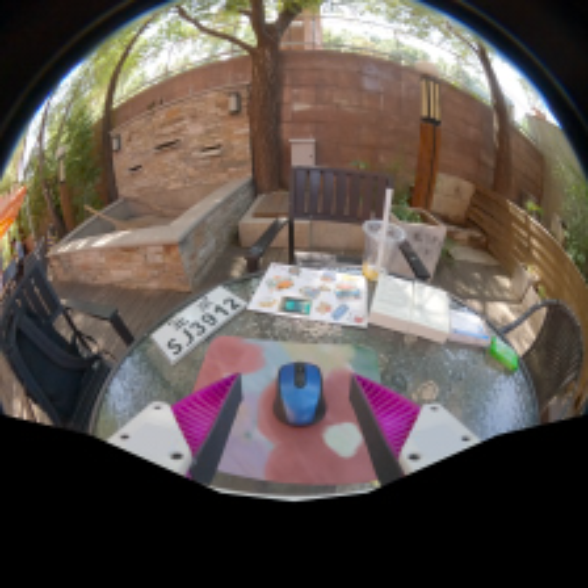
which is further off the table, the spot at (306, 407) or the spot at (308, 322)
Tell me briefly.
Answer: It's the spot at (306, 407).
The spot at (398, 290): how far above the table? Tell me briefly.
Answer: It's 27mm up.
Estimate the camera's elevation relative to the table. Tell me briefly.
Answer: The camera is at 281mm.
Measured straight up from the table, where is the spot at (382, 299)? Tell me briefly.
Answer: It's 26mm up.
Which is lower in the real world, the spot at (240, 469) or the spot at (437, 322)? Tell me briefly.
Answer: It's the spot at (240, 469).
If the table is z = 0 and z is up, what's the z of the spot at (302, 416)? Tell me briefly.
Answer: It's 28mm up.
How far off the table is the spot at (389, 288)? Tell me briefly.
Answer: Its height is 27mm.
